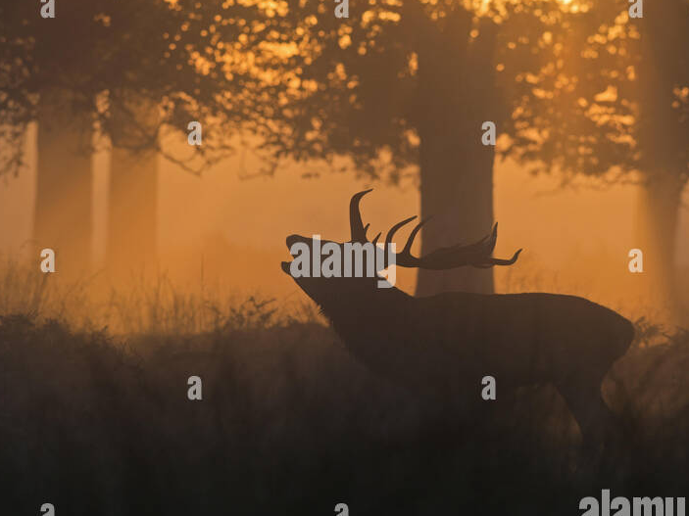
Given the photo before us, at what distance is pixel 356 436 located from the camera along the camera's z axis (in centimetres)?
645

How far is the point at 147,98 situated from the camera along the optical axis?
19.2 meters

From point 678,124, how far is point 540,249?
33.8ft

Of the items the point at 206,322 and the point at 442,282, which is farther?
the point at 442,282

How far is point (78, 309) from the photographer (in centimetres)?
1600

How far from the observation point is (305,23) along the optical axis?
59.4 ft

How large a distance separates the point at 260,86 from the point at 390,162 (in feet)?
12.9

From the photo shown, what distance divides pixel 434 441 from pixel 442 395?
2.70m

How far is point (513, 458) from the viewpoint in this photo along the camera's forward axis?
671 centimetres

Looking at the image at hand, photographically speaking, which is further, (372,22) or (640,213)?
(640,213)

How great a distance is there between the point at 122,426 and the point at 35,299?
385 inches

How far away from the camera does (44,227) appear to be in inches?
1032

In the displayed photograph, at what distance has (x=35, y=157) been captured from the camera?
27874mm

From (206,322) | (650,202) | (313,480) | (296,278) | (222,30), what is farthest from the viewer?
(650,202)

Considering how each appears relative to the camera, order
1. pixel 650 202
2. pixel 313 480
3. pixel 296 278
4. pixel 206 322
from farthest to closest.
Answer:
pixel 650 202
pixel 206 322
pixel 296 278
pixel 313 480

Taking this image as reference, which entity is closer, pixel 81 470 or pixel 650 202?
pixel 81 470

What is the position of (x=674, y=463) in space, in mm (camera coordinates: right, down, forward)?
(1863, 1161, 6781)

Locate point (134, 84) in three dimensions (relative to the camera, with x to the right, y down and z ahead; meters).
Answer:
(-3.16, -2.61, 18.34)

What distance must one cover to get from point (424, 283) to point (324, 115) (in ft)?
10.8

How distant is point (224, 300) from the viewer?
16426 mm

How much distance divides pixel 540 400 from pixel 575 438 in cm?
80

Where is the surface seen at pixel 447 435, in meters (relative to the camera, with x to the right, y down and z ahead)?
(0.57, 0.98, 6.63)

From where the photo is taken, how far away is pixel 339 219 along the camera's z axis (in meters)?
33.9
